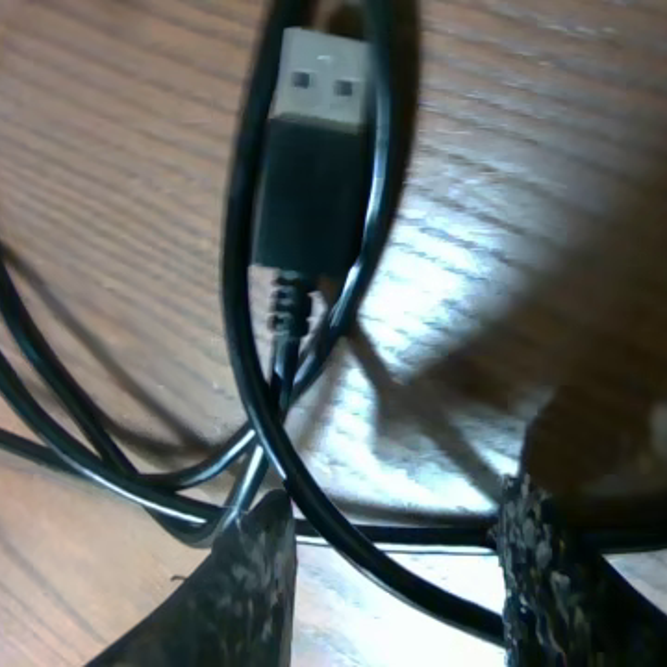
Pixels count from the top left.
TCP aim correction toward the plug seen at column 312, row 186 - 10mm left and 54mm up.
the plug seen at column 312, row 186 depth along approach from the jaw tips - 15mm.
